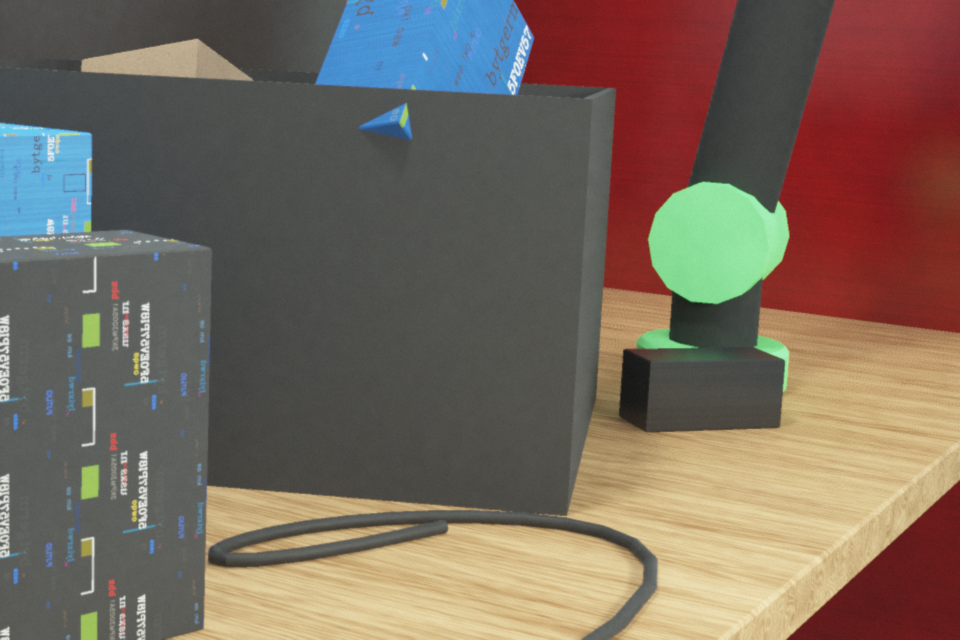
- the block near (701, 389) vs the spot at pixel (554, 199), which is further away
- the block near (701, 389)
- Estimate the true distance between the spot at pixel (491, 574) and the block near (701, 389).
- 338 millimeters
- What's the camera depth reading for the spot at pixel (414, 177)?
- 813 millimeters
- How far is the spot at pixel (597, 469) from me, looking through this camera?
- 930 millimeters
